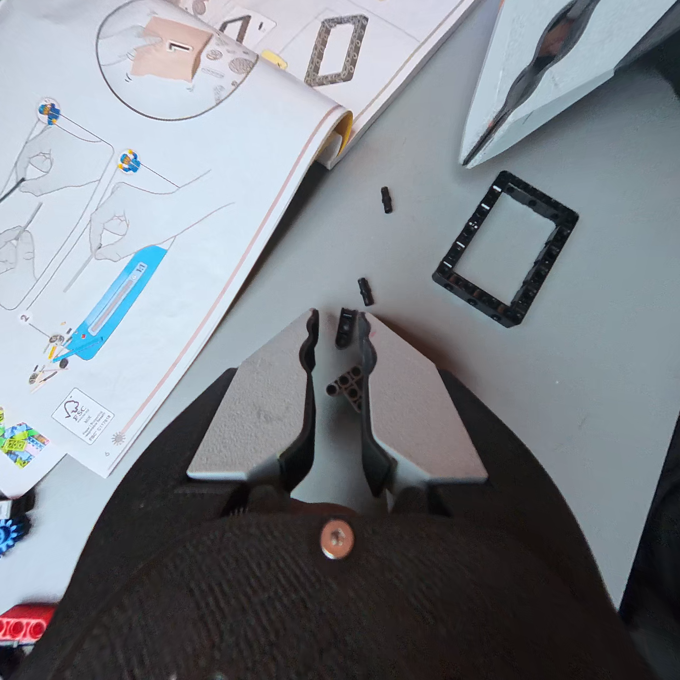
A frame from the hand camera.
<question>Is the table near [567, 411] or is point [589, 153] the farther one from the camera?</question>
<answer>My answer is point [589, 153].</answer>
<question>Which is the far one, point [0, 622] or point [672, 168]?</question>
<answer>Point [672, 168] lies farther out.</answer>
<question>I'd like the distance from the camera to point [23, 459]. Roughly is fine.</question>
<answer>Roughly 139 mm from the viewpoint.</answer>
